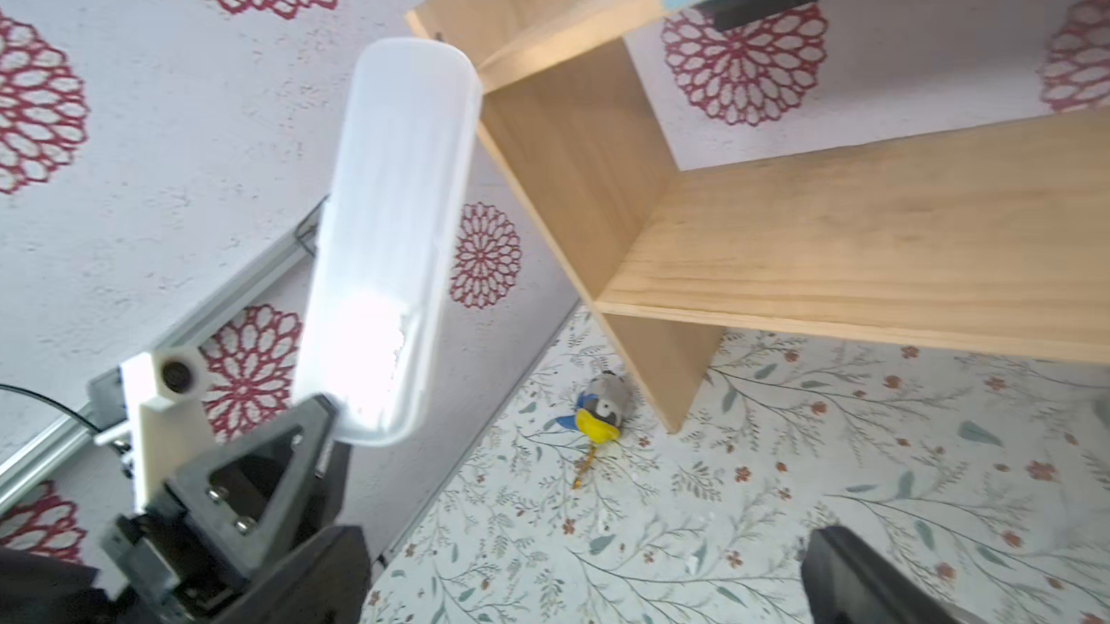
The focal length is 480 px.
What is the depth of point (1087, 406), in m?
0.39
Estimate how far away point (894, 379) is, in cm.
48.9
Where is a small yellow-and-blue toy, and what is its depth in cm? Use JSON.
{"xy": [600, 416], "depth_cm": 59.4}
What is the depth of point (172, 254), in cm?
54.9
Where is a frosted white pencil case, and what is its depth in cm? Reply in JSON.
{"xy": [390, 221], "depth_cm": 27.7}
